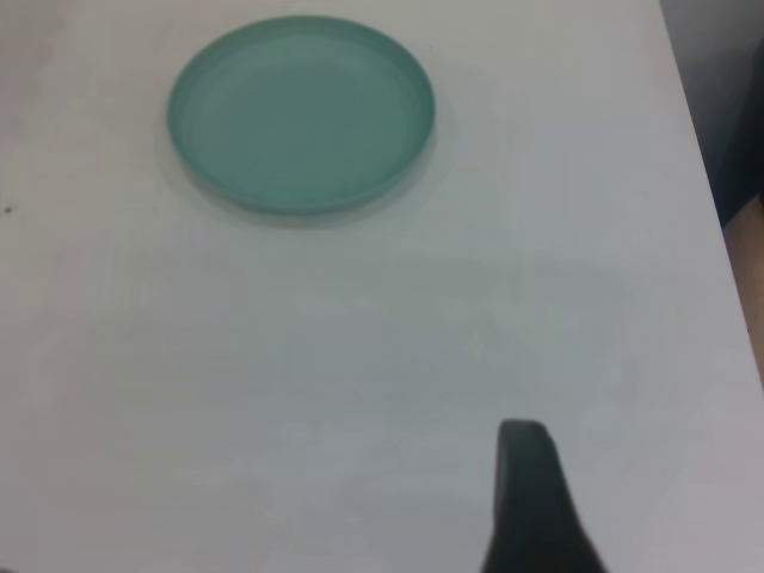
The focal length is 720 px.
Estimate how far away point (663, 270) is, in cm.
51.1
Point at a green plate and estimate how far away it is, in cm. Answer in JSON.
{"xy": [301, 114], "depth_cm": 57.8}
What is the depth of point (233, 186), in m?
0.538
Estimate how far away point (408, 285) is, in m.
0.502
